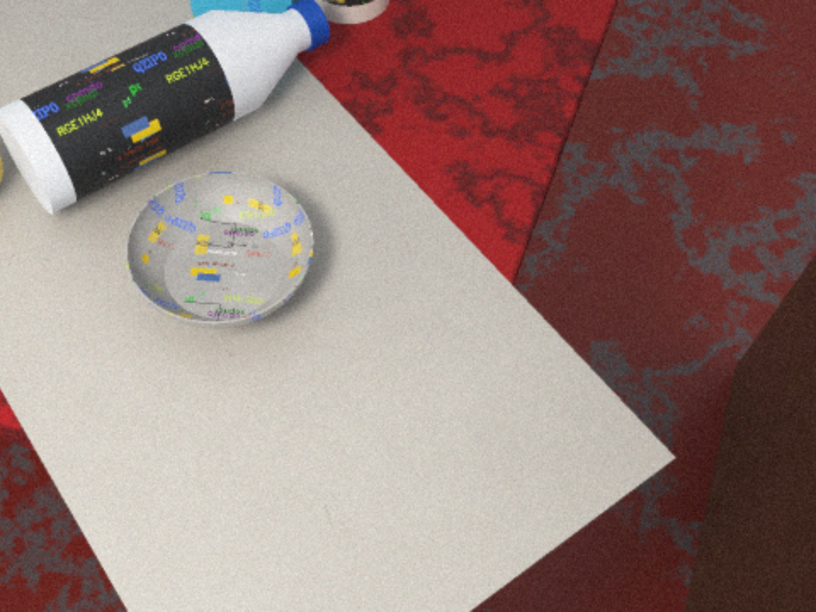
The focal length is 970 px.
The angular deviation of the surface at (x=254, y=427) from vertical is 90 degrees.
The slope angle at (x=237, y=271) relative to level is 0 degrees.
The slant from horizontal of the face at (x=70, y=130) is 35 degrees.
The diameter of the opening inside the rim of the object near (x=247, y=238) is 0.098 m.
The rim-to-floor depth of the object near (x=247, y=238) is 0.024 m.
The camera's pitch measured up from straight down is 33 degrees.
